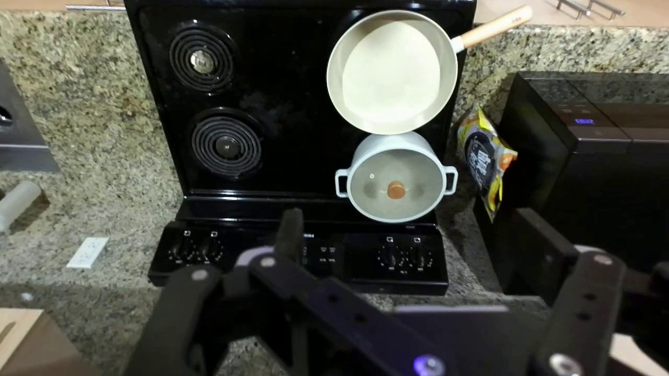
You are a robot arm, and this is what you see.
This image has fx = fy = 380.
distance camera the black appliance
Use a full sentence. From the look of it, the black appliance is 744 mm from the camera.
Teleop here, how wide is the lidded pot so I can set the jaws? Use a full sentence. The lidded pot is approximately 256 mm in width.
How far off is the stove from whoever took this picture? Use a full sentence. Measured from the camera, the stove is 900 mm away.
Between the pan at pixel x=391, y=73 and the stove at pixel x=282, y=68, what's the distance? Use a full sentence. A string stretched from the pan to the stove would measure 255 mm.
